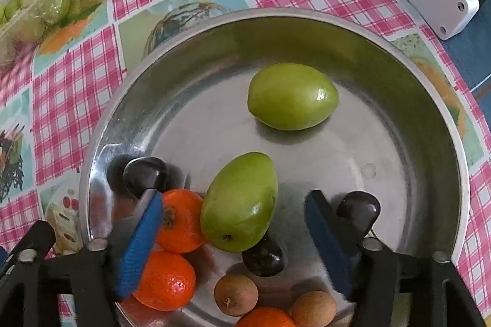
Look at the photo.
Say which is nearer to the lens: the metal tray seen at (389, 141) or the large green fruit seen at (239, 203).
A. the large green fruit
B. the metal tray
A.
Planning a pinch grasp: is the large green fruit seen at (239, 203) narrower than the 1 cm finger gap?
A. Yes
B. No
B.
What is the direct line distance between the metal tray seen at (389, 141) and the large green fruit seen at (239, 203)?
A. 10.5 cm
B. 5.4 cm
A.
